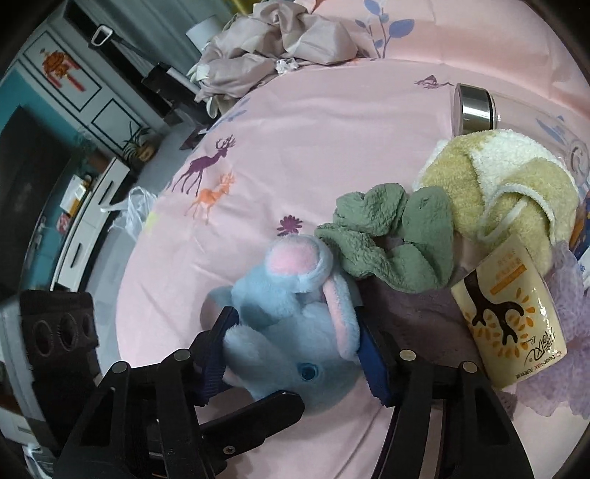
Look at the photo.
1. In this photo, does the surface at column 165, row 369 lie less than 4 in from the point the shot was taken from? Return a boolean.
True
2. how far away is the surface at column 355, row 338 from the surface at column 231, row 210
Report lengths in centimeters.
19.0 cm.
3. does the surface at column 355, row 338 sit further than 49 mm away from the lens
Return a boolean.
True
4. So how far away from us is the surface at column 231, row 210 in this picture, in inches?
9.3 in.
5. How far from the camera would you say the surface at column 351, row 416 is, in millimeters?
115 mm.
